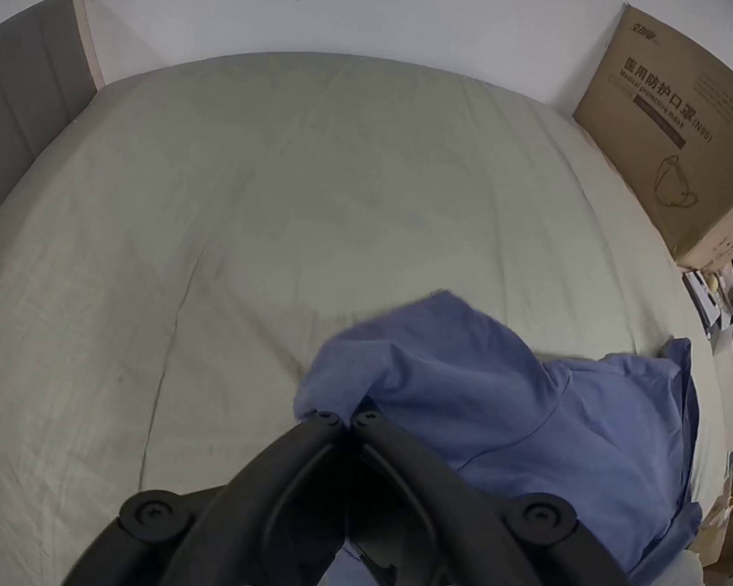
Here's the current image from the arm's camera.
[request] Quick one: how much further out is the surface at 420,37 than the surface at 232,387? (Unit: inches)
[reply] around 12.9 inches
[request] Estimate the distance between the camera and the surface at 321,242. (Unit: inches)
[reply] around 9.7 inches
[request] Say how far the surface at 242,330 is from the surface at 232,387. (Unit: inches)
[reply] around 1.7 inches
